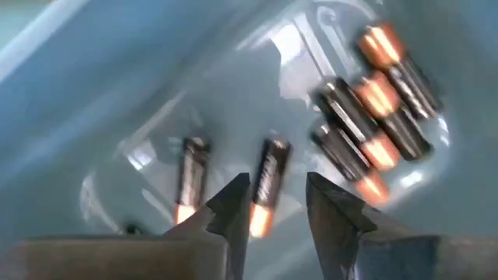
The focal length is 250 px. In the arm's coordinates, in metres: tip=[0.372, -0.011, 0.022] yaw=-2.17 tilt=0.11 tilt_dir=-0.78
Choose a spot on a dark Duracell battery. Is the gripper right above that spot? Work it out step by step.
Dark Duracell battery: at (277, 148)
Going straight down, the gripper lands at: (274, 178)
Offset right in the image ≈ 0.002 m
Offset up in the image ≈ 0.013 m
Image right, in the arm's axes = (cos(yaw), sin(yaw)) = (cos(-2.17), sin(-2.17)) = (-0.564, -0.826)
Image up, in the arm's axes = (-sin(yaw), cos(yaw)) = (0.826, -0.564)
Move = offset right × image right + offset up × image up = 0.002 × (-0.564, -0.826) + 0.013 × (0.826, -0.564) = (0.010, -0.009) m
New position = tip + move = (0.372, -0.011) + (0.010, -0.009) = (0.382, -0.020) m
Distance to move = √(0.010² + (-0.009)²) = 0.013 m
Lined up (within 0.02 m)? 0.013 < 0.02, so yes
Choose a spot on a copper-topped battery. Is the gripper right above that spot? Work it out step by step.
Copper-topped battery: at (376, 92)
Going straight down, the gripper lands at: (274, 178)
Offset right in the image ≈ 0.041 m
Offset up in the image ≈ 0.039 m
Image right, in the arm's axes = (cos(yaw), sin(yaw)) = (cos(-2.17), sin(-2.17)) = (-0.564, -0.826)
Image up, in the arm's axes = (-sin(yaw), cos(yaw)) = (0.826, -0.564)
Move = offset right × image right + offset up × image up = 0.041 × (-0.564, -0.826) + 0.039 × (0.826, -0.564) = (0.009, -0.056) m
New position = tip + move = (0.372, -0.011) + (0.009, -0.056) = (0.381, -0.067) m
Distance to move = √(0.009² + (-0.056)²) = 0.057 m
Lined up (within 0.02 m)? 0.057 ≥ 0.02, so no
